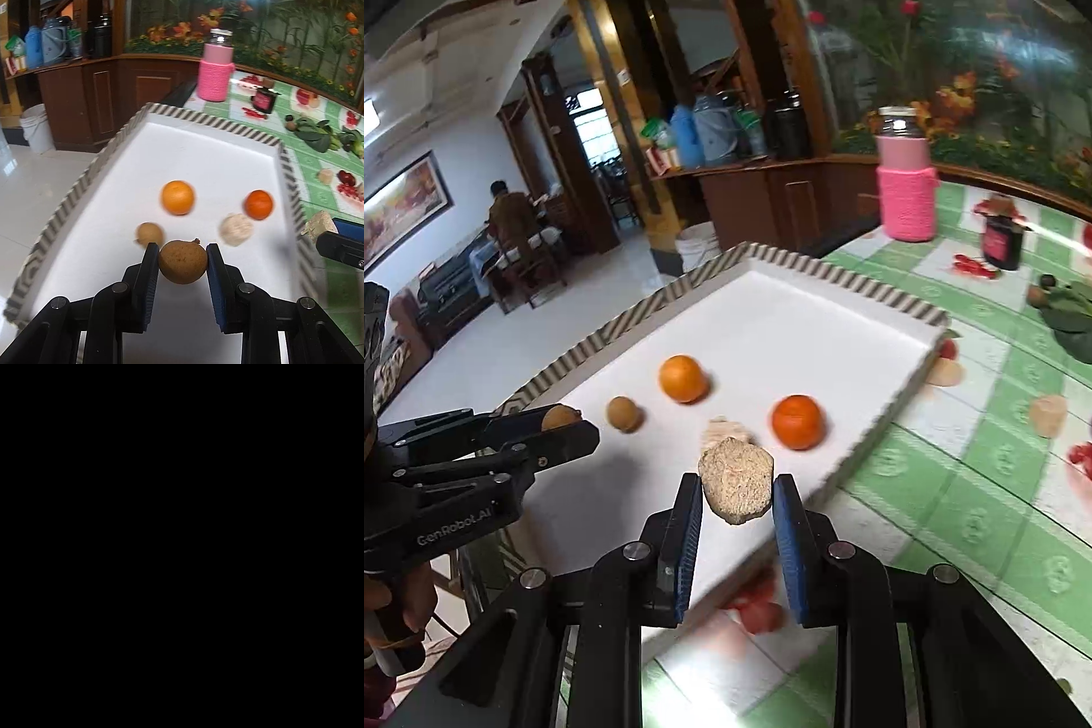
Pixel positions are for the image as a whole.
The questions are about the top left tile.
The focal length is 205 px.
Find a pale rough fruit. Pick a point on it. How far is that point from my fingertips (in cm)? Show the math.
Where the fingertips would meet: pixel (181, 254), depth ~ 13.1 cm
Pale rough fruit: pixel (236, 229), depth ~ 18.3 cm
Ahead = object depth - fingertip depth = 18.3 - 13.1 = 5.2 cm
Right of the fingertips ~ 5.1 cm
Down from the fingertips ~ -0.9 cm
Total distance = sqrt(ahead**2 + right**2 + down**2) = sqrt(5.2**2 + 5.1**2 + (-0.9)**2) = 7.3 cm
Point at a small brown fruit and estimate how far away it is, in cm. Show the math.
Pixel: (149, 233)
Edges: (135, 236), (164, 233)
Apparent span = sqrt((164 - 135)**2 + (236 - 233)**2) = 29 px
Actual span ~ 2.4 cm
Distance from the camera = focal length * actual span / apparent span = 205 * 2.4 / 29 = 17.0 cm
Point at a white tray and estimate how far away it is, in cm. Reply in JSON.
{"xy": [217, 157], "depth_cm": 28.2}
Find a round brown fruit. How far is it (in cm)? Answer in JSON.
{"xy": [183, 261], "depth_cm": 10.2}
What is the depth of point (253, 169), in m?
0.28
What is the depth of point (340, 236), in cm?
10.6
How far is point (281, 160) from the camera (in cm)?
27.3
